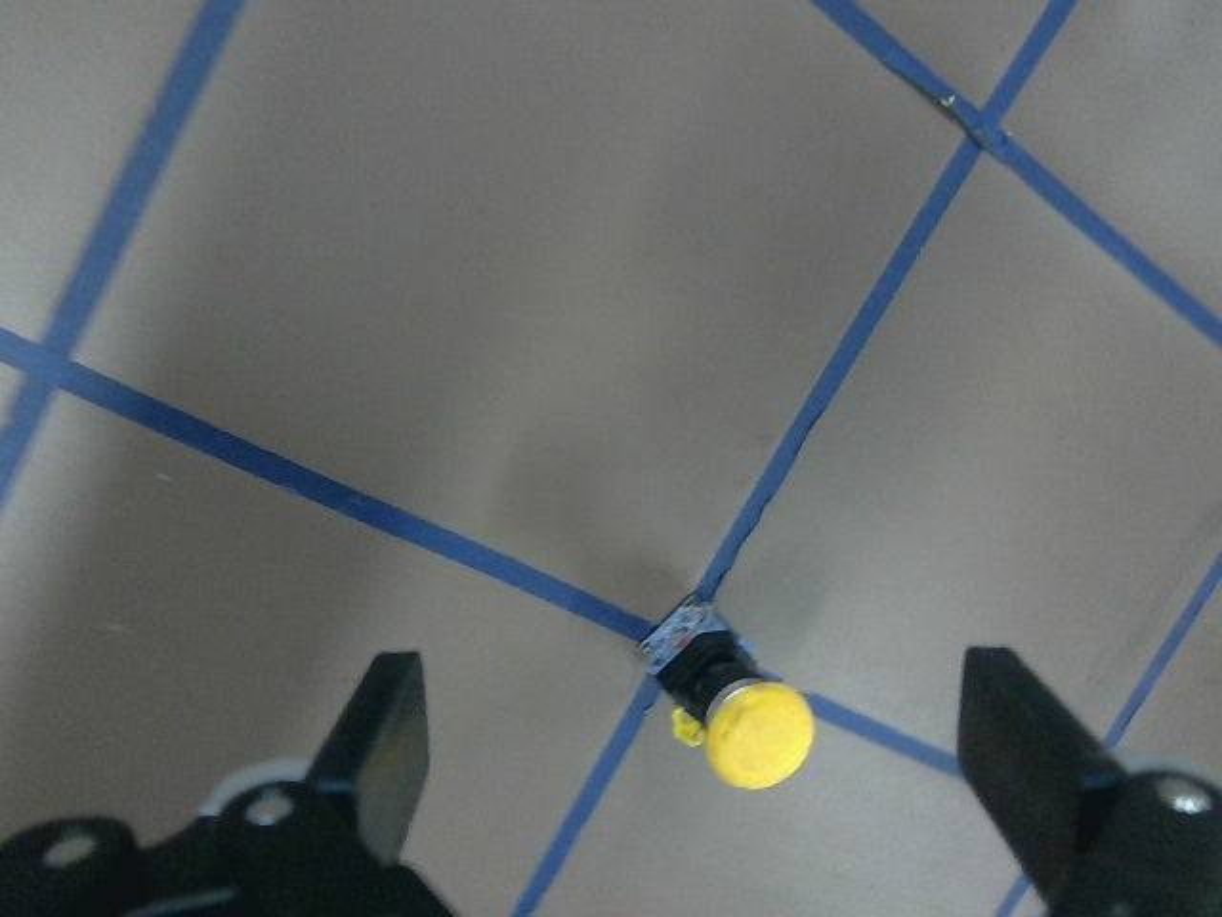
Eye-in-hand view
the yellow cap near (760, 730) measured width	4cm
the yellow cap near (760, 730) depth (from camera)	33cm
